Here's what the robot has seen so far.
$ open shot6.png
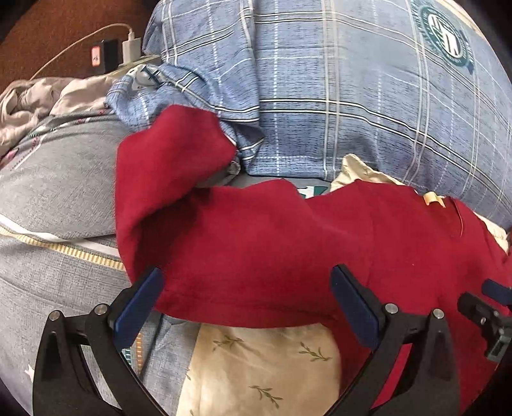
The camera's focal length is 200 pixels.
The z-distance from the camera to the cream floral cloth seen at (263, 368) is 10.4 cm.
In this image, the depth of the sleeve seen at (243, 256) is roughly 14.9 cm.
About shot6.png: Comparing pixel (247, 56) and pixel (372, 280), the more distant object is pixel (247, 56).
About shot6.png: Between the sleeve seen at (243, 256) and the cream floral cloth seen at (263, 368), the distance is 8.8 cm.
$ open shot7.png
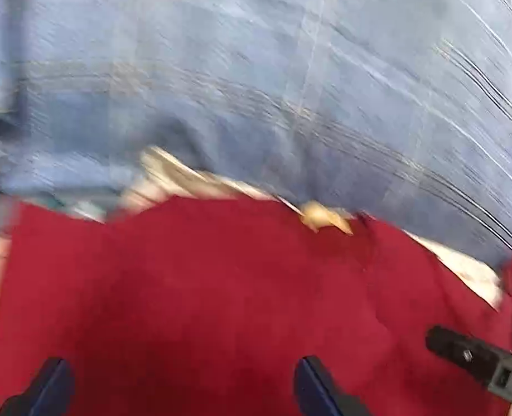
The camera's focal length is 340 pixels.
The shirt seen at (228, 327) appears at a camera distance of 19.7 cm.
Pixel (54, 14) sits 22.0 cm from the camera.
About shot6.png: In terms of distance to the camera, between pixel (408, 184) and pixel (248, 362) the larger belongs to pixel (408, 184).
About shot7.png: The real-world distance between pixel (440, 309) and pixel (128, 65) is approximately 36.7 cm.
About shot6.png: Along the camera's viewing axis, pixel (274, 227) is 15.7 cm out.
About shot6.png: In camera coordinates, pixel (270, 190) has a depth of 16.8 cm.
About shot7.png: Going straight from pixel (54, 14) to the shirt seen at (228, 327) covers 28.2 cm.
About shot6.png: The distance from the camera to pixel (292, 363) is 10.4 cm.
